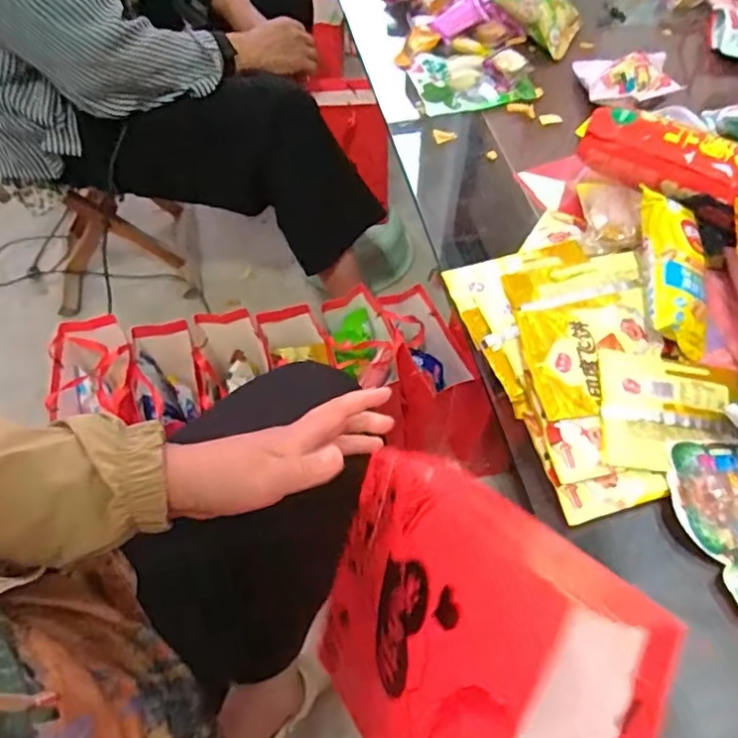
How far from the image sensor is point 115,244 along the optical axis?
3.904 ft

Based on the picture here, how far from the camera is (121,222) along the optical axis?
115.0cm

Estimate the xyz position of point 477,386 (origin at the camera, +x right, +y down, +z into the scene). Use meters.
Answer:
(0.149, 0.024, 0.824)

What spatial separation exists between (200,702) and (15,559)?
0.579 feet

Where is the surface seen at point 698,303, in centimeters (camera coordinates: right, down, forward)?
(28.8, -5.7, 52.2)

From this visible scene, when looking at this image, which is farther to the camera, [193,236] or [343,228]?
[193,236]

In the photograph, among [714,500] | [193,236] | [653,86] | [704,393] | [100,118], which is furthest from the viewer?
[193,236]

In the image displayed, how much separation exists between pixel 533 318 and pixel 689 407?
154 mm

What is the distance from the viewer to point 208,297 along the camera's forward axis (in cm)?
131.0

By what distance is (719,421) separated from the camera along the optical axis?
52.7 centimetres

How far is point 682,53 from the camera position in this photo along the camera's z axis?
1202mm

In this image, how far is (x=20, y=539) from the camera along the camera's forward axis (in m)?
0.40

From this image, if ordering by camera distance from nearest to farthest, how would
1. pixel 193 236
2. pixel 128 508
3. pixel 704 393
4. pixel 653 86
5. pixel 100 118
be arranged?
pixel 128 508, pixel 704 393, pixel 653 86, pixel 100 118, pixel 193 236

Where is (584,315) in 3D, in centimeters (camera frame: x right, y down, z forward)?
(19.6, -4.8, 54.5)

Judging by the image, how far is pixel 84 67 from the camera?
2.610 ft

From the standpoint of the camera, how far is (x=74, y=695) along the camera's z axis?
34.8cm

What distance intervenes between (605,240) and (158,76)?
1.972ft

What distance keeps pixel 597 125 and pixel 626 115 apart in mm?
28

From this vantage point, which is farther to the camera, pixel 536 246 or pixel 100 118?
pixel 100 118

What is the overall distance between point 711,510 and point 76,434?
0.48 m

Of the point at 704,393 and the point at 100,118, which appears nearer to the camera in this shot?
the point at 704,393

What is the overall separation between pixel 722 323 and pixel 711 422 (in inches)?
3.94

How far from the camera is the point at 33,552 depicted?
15.74 inches
